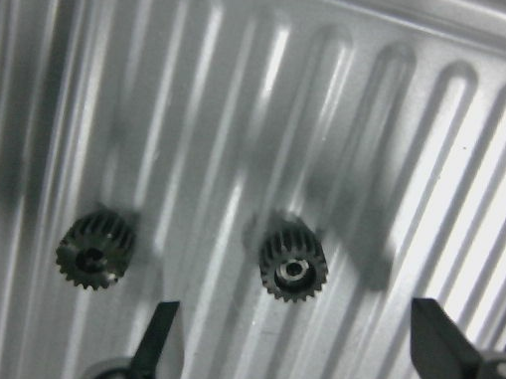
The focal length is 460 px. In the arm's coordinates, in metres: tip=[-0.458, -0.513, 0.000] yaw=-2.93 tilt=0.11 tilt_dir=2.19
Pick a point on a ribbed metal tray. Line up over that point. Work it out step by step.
Ribbed metal tray: pixel (240, 33)
Where the gripper would land: (293, 313)
Gap right in the image ≈ -0.015 m
Gap up in the image ≈ 0.096 m
Image right, in the arm's axes = (cos(yaw), sin(yaw)) = (cos(-2.93), sin(-2.93)) = (-0.978, -0.210)
Image up, in the arm's axes = (-sin(yaw), cos(yaw)) = (0.210, -0.978)
Move = gap right × image right + gap up × image up = -0.015 × (-0.978, -0.210) + 0.096 × (0.210, -0.978) = (0.035, -0.091) m
Goal = tip + move = (-0.458, -0.513) + (0.035, -0.091) = (-0.423, -0.604) m
Length of the move = √(0.035² + (-0.091)²) = 0.097 m
Lined up before moving (within 0.02 m)? 0.097 ≥ 0.02, so no
